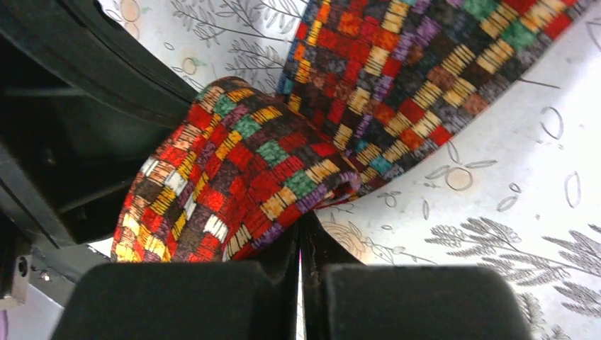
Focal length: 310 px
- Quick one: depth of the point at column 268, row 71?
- roughly 0.13 m
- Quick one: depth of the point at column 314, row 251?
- roughly 0.09 m
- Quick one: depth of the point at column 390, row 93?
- roughly 0.10 m
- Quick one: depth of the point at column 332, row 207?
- roughly 0.14 m
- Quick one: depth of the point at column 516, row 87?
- roughly 0.10 m
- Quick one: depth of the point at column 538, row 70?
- roughly 0.09 m
